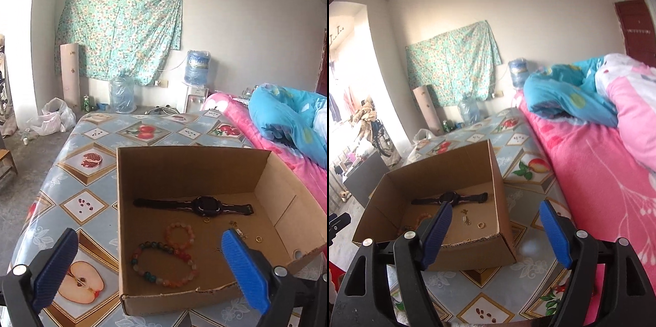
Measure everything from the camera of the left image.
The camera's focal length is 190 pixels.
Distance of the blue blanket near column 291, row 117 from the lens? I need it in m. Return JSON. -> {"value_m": 0.501}
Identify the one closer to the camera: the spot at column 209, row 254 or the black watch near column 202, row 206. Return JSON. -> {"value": "spot at column 209, row 254"}
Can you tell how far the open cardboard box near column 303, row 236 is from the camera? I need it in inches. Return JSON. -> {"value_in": 9.6}
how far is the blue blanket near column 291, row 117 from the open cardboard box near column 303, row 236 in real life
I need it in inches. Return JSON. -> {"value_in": 16.0}
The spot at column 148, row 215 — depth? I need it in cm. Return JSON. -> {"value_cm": 32.2}
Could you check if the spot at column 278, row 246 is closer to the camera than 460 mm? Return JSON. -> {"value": true}
